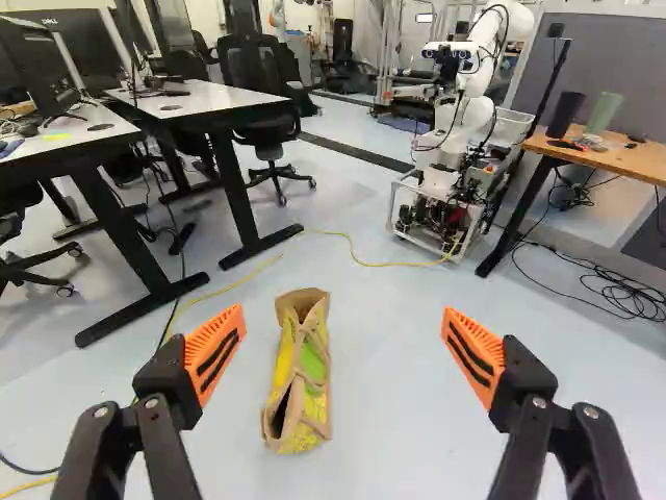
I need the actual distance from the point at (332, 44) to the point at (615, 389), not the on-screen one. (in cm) ~771.9 centimetres
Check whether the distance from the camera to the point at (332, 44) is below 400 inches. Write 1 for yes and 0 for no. 1
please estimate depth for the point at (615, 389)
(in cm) ~92.5 centimetres
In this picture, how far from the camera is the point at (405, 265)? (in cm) ~146.8 centimetres
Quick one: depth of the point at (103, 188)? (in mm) ~859 millimetres
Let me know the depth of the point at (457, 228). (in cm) ~137.0 centimetres
